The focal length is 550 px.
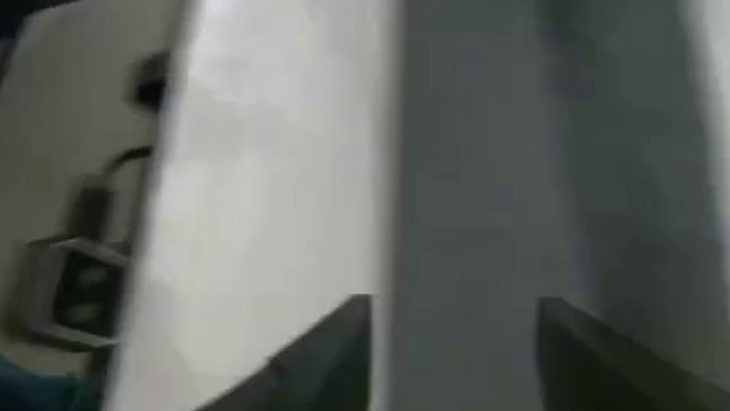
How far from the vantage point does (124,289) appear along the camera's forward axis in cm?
28.3

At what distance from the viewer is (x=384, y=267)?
0.236 meters

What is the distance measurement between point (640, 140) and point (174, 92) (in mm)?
258

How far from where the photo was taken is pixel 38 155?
1.749 meters

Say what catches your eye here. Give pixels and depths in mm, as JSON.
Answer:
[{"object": "towel", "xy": [544, 168], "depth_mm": 217}]

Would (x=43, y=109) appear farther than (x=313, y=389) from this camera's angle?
Yes

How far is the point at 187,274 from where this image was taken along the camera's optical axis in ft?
0.903

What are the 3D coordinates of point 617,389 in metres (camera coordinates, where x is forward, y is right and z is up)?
(0.070, 0.034, -0.025)

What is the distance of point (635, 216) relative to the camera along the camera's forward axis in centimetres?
19.8

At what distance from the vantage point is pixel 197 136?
31.3 cm

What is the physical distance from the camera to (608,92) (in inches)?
8.76

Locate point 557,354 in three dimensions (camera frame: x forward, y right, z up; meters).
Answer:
(0.090, 0.032, -0.025)

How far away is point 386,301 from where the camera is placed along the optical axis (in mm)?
225

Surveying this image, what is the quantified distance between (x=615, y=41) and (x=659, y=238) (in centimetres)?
9.1

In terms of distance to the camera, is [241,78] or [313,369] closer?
[313,369]

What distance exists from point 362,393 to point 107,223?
9.58 inches

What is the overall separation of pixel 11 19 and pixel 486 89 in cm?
239.5

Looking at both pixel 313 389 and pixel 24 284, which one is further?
pixel 24 284
